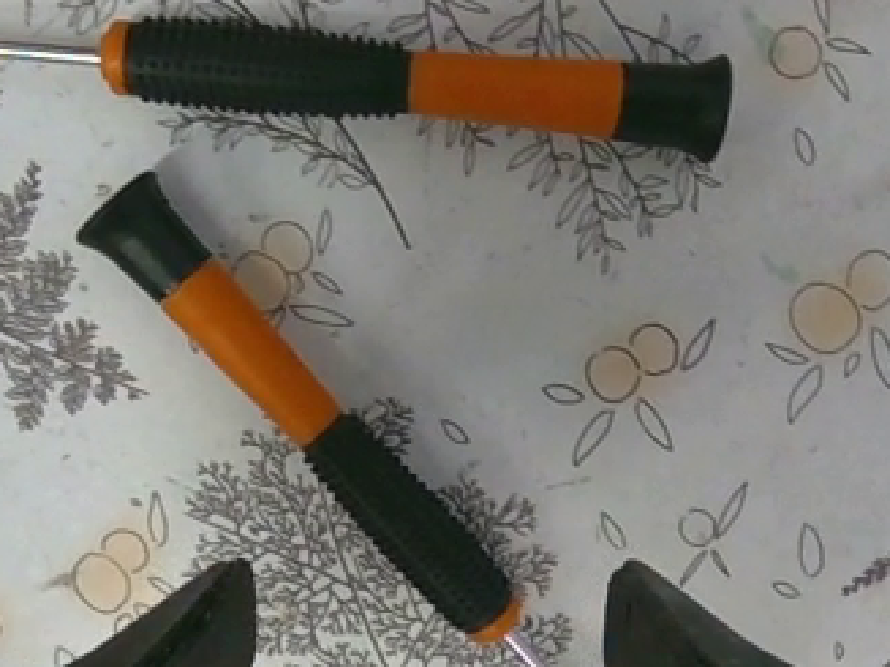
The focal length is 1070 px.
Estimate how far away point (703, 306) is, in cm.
17.9
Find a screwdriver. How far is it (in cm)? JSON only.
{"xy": [238, 66], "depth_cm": 15.7}
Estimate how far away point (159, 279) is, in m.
0.166
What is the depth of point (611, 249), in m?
0.176
